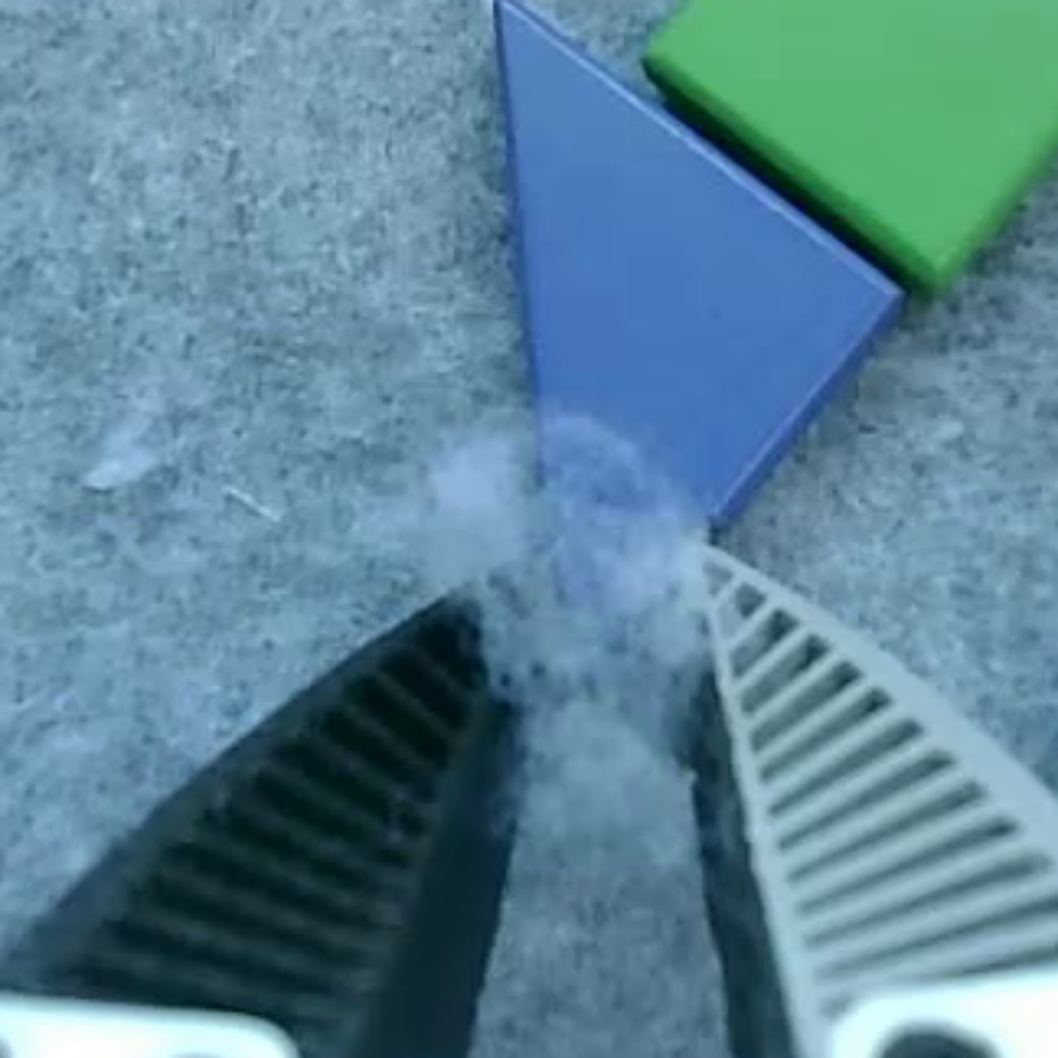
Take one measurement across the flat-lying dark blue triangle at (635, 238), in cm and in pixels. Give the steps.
Real span ≈ 2.5 cm
Endpoints: (533, 374), (706, 144)
Span in pixels = sqrt((706 - 533)^2 + (374 - 144)^2) = 288 px
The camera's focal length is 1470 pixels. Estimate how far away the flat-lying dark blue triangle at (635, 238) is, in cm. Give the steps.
Distance = focal length * real span / span in pixels = 1470 * 2.5 / 288 = 12.8 cm
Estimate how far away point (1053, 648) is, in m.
0.131
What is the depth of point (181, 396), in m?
0.142
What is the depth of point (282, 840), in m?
0.094
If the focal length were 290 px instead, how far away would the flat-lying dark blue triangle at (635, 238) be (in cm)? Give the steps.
Distance = focal length * real span / span in pixels = 290 * 2.5 / 288 = 2.5 cm
